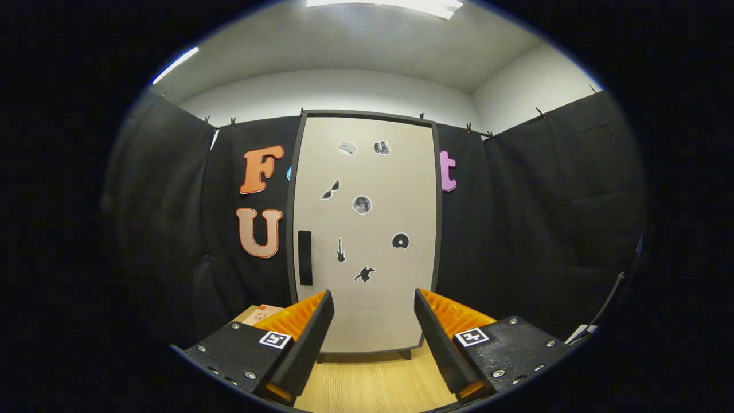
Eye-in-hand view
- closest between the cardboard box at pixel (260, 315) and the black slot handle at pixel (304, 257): The black slot handle
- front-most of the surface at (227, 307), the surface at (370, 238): The surface at (370, 238)
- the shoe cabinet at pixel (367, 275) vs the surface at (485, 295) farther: The surface at (485, 295)
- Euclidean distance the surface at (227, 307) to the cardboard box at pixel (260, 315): 58 cm
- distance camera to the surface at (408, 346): 42 cm
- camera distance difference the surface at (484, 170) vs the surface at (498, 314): 26 cm
